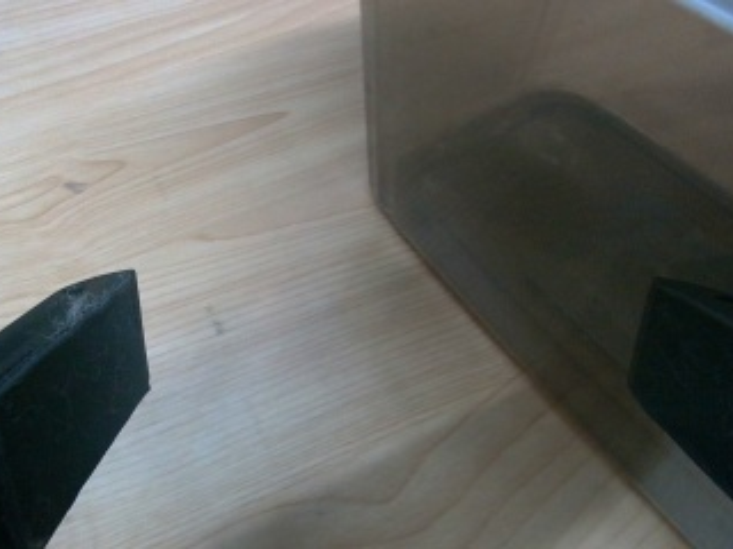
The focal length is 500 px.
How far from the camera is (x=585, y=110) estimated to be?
0.089 m

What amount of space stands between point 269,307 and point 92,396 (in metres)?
0.101

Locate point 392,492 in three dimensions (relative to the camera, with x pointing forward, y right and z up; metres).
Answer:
(0.141, 0.007, -0.062)

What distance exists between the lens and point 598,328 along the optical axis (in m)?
0.118

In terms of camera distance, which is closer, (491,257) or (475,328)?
(491,257)

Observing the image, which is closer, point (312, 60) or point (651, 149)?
point (651, 149)

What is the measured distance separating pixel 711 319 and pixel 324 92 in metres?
0.194

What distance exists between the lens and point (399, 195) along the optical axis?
17.4 cm

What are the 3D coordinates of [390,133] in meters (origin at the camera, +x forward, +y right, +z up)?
(0.160, 0.007, 0.045)

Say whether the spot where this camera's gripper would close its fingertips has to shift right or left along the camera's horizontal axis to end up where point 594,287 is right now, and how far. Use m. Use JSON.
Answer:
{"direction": "right", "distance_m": 0.046}

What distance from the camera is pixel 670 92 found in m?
0.075

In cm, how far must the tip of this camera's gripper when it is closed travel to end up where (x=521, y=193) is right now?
4.0

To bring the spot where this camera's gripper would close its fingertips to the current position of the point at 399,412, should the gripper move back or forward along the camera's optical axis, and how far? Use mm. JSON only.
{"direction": "forward", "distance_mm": 39}

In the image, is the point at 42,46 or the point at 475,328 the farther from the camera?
the point at 42,46

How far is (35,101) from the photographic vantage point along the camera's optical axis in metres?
0.218

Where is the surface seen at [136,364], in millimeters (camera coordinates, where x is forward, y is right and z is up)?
(79, -38, -15)

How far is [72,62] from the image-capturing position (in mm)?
234

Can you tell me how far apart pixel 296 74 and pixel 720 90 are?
0.200 meters

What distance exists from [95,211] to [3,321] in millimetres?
51

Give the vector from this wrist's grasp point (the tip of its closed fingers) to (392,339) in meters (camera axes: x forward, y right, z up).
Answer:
(0.052, 0.005, -0.014)

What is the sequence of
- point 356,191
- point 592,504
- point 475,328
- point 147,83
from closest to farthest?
point 592,504
point 475,328
point 356,191
point 147,83

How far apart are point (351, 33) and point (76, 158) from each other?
14.8 centimetres

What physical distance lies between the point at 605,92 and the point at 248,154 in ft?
0.506

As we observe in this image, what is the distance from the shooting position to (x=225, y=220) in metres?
0.188

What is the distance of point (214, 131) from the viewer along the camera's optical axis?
21.4 cm

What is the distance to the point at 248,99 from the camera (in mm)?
226

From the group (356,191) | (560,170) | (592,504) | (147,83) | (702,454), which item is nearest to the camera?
(702,454)
